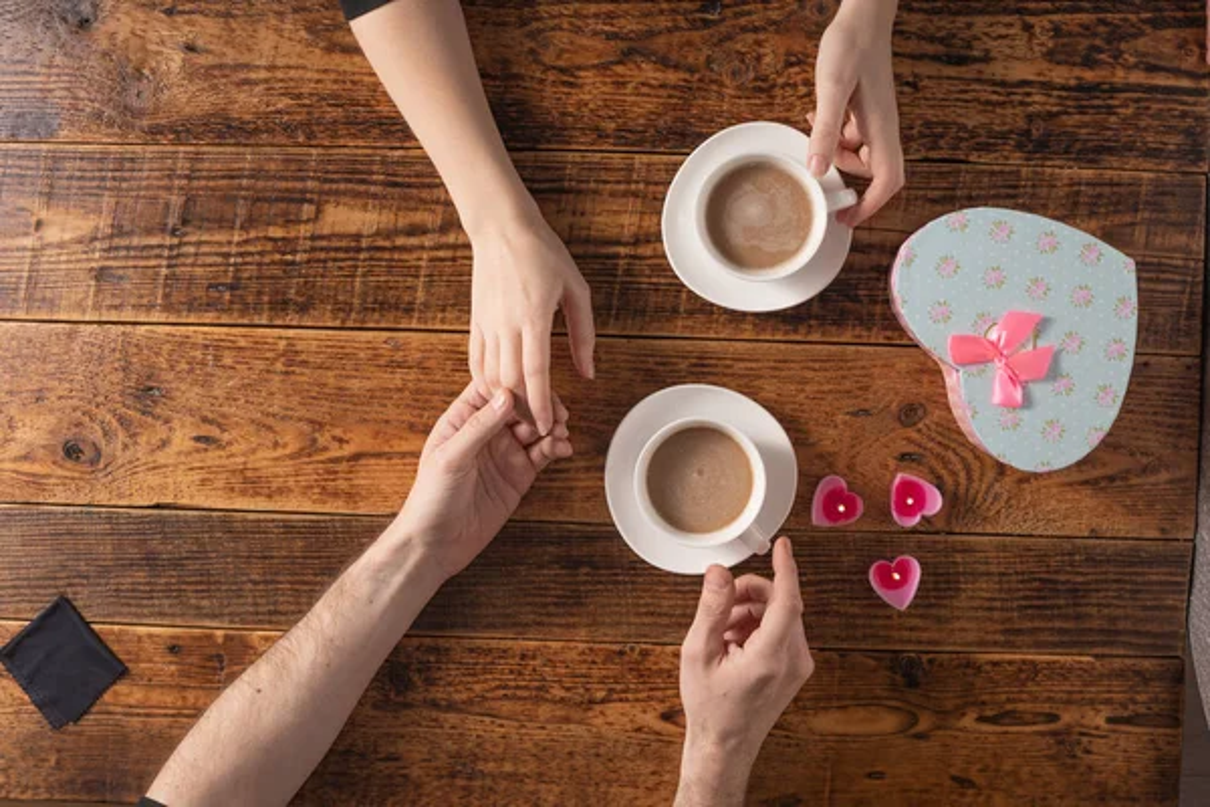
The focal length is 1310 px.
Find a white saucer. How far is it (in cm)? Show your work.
Location: (696, 408)
Edge pixels: (614, 519), (779, 424)
Size in the image = √((779 − 614)² + (519 − 424)²) = 190 px
Physical size ≈ 14.9 cm
Depth = focal length × physical size / size in the image = 1310 × 14.9 / 190 = 102.7 cm
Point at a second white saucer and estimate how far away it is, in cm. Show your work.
Location: (700, 255)
Edge pixels: (710, 138), (779, 307)
Size in the image = √((779 − 710)² + (307 − 138)²) = 183 px
Physical size ≈ 14.3 cm
Depth = focal length × physical size / size in the image = 1310 × 14.3 / 183 = 102.4 cm
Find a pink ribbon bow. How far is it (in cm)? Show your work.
Location: (1005, 356)
Edge pixels: (952, 333), (1045, 376)
Size in the image = √((1045 − 952)² + (376 − 333)²) = 102 px
Physical size ≈ 7.6 cm
Depth = focal length × physical size / size in the image = 1310 × 7.6 / 102 = 97.6 cm
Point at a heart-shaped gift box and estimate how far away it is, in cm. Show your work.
Location: (1021, 329)
Edge pixels: (948, 214), (1096, 446)
Size in the image = √((1096 − 948)² + (446 − 214)²) = 275 px
Physical size ≈ 20.8 cm
Depth = focal length × physical size / size in the image = 1310 × 20.8 / 275 = 99.1 cm
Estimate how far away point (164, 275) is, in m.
1.08
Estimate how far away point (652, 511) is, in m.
1.01
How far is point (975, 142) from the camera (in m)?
1.05
